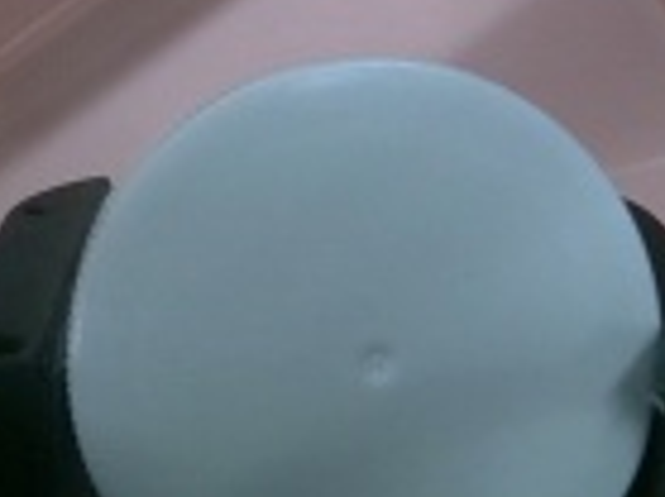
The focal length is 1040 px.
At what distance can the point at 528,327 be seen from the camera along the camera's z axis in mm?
81

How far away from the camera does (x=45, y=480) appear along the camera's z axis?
7.5 cm

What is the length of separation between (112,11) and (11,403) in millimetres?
182

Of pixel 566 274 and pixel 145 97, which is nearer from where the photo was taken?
pixel 566 274

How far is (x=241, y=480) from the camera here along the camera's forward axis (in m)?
0.077

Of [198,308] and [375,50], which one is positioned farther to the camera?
[375,50]

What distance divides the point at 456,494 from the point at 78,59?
0.601ft

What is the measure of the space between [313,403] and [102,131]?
0.175 m

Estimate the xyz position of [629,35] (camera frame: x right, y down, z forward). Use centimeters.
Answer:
(7.9, -5.8, 28.6)

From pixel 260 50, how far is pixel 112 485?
0.189 metres

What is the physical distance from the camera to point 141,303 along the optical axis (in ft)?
0.250

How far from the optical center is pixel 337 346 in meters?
0.078

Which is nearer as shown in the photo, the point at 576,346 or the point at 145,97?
the point at 576,346

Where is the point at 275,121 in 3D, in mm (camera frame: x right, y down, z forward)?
(-5, -10, 78)

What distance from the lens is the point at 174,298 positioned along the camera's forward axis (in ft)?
0.251

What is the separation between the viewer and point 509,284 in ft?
0.266

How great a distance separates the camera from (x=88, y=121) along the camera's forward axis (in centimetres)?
23.9
